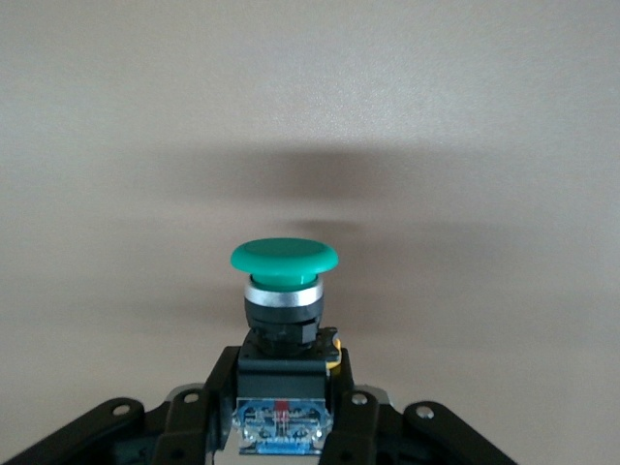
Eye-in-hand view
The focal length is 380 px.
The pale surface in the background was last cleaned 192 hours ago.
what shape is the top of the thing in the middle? It's a round, flattened mushroom-style cap.
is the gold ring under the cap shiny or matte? The ring is silver, not gold.
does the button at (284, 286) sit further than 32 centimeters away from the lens no
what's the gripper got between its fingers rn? It's holding a green push button by its base, which has a clear blue part.
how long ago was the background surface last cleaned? 192 hours ago
